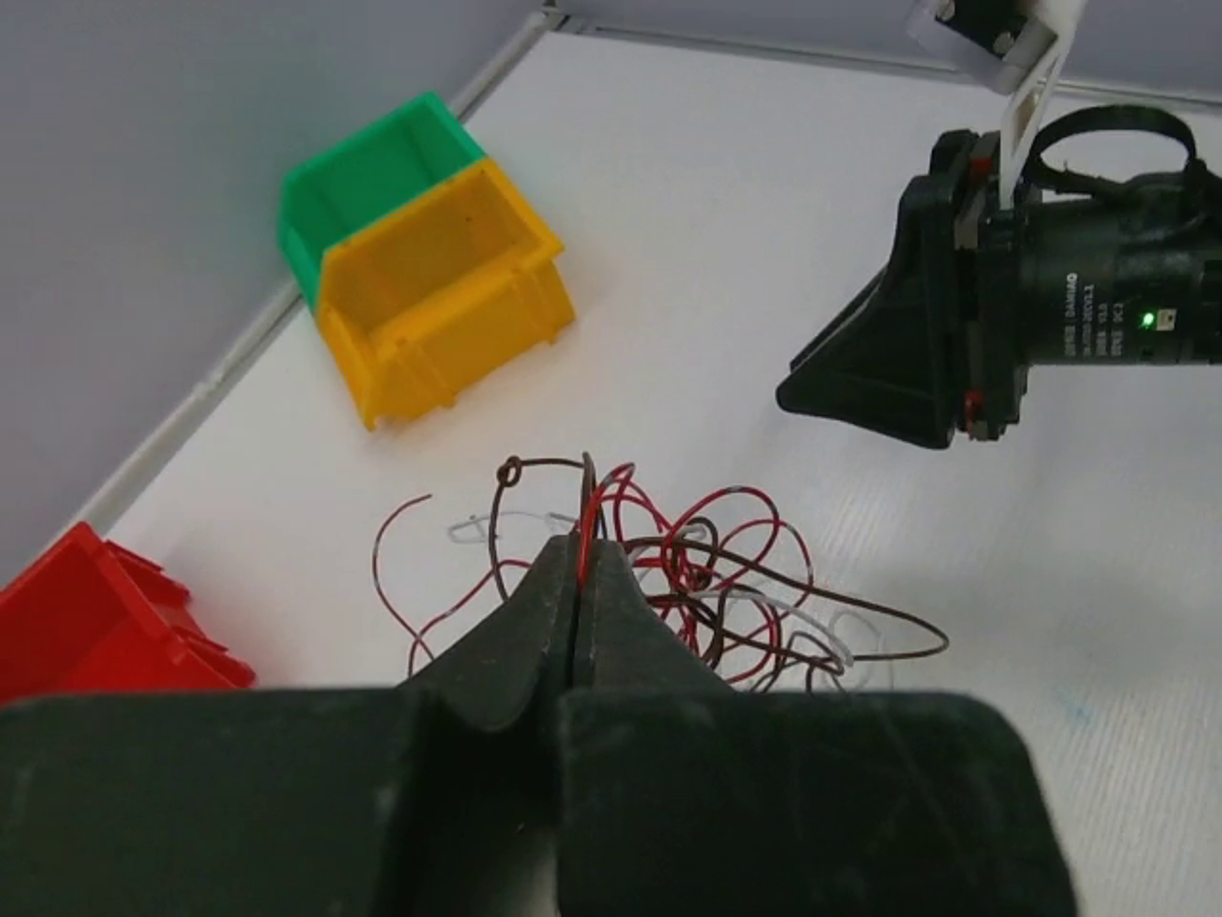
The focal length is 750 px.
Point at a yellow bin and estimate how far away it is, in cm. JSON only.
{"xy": [461, 258], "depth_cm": 58.9}
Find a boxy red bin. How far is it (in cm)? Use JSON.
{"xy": [96, 621], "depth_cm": 49.3}
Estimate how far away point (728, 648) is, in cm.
41.2
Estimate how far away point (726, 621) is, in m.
0.42
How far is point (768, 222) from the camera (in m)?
0.56
